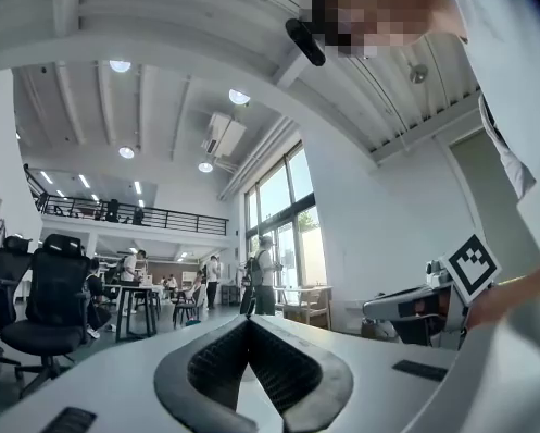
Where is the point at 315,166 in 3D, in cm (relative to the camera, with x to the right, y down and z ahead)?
(113.6, -122.8, 400.6)

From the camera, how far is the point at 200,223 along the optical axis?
7278mm

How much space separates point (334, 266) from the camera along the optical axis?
3.09 metres

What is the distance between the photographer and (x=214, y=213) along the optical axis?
312.25 inches

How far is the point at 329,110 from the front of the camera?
1944mm

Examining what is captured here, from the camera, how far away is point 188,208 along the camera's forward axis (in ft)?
23.43

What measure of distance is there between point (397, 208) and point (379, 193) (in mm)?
408

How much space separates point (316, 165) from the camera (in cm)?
398.0

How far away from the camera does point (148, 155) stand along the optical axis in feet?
20.82

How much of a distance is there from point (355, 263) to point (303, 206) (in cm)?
221.2

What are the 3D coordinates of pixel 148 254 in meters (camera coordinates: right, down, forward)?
(-6.063, 1.792, 6.677)

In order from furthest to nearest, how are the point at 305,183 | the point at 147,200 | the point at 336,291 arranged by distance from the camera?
the point at 147,200, the point at 305,183, the point at 336,291

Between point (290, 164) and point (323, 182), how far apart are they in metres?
1.99

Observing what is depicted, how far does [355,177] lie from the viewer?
305.5 cm

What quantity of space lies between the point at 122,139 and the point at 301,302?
9005 millimetres

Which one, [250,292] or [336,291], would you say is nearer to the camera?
[250,292]

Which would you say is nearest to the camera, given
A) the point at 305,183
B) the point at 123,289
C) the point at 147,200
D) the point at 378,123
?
the point at 123,289

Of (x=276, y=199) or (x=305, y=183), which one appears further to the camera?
(x=276, y=199)

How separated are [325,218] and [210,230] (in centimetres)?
571.1

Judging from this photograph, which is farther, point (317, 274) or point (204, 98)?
point (204, 98)

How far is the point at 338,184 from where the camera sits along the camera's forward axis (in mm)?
3380

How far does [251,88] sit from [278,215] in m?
4.22

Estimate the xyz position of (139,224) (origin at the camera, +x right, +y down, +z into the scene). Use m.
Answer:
(-5.503, 0.236, 5.645)
